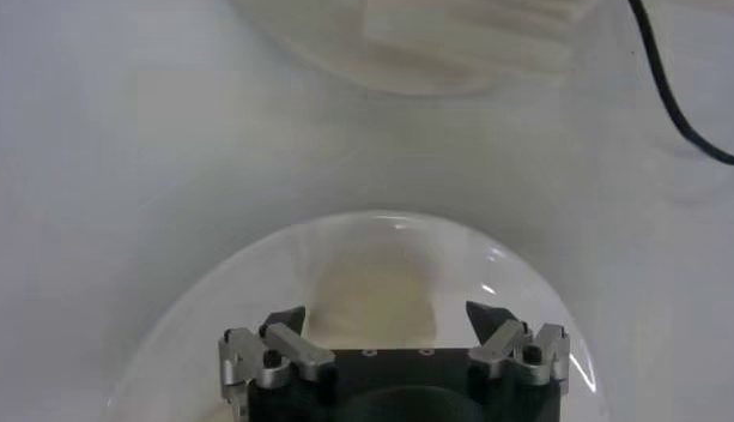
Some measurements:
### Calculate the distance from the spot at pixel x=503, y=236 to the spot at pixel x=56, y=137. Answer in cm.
approximately 28.9 centimeters

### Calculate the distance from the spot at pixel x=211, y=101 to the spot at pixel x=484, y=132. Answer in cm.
approximately 18.7 centimeters

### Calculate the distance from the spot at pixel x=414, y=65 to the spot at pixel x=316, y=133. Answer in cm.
approximately 8.6 centimeters

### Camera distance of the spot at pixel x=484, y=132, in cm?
approximately 28.7 centimeters

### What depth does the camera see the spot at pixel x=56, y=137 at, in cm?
approximately 22.8 centimeters

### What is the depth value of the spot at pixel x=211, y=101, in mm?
approximately 248 millimeters

